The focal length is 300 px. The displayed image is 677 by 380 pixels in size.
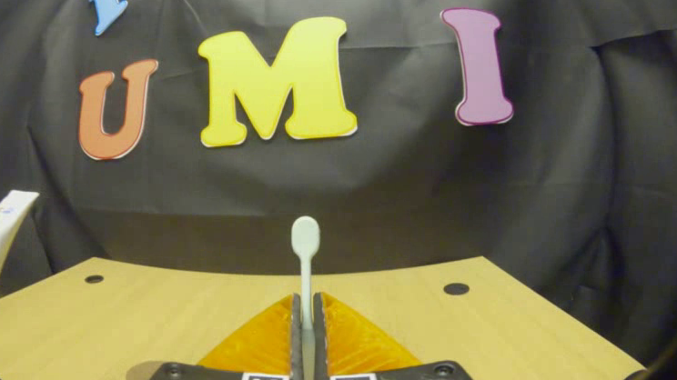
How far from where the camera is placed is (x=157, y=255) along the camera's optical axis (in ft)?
2.061

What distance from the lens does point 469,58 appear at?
1.750 ft

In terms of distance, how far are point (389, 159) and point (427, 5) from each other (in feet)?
1.458

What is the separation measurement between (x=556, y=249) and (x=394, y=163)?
55.2 centimetres

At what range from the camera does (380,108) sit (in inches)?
23.35

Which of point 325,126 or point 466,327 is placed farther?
point 325,126

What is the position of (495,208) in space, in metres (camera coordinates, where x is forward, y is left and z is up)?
(0.634, -0.380, -0.057)

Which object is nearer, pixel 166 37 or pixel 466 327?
pixel 466 327

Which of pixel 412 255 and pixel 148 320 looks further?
pixel 412 255

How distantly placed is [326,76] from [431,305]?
0.573 meters

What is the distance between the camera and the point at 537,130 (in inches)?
22.83

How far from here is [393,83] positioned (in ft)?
1.911

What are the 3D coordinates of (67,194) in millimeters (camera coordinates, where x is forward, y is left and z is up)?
(540, 733, -32)

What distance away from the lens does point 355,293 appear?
57.3cm

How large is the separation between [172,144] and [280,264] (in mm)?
418

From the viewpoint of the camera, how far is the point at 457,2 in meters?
0.532

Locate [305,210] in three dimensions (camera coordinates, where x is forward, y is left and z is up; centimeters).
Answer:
(63.7, 7.2, -5.2)

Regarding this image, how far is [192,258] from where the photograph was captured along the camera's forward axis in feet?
2.107

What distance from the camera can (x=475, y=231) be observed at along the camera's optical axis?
0.655m

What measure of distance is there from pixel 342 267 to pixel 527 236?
48.7 cm

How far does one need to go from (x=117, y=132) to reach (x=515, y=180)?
100.3cm
